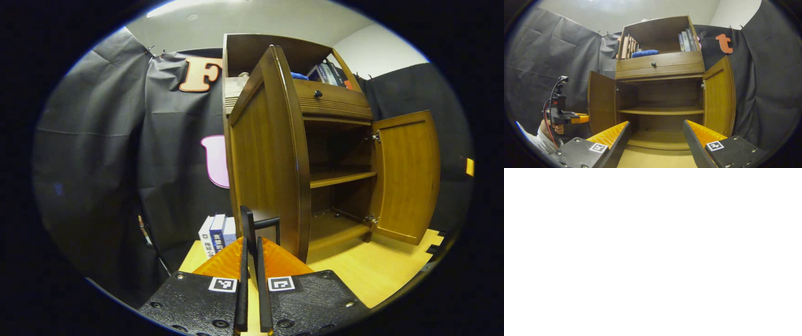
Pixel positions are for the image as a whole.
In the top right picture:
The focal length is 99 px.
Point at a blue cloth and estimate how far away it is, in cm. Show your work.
Pixel: (644, 53)
Opposite edges: (631, 55), (658, 51)
Size in pixels = sqrt((658 - 631)^2 + (55 - 51)^2) = 27 px
True size ≈ 20.0 cm
Distance from the camera = focal length * true size / size in pixels = 99 * 20.0 / 27 = 73.3 cm
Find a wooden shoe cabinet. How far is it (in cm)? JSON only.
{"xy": [659, 66], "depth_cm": 61.0}
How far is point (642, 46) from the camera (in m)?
1.18
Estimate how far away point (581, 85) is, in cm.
74.8
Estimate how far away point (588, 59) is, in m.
0.89
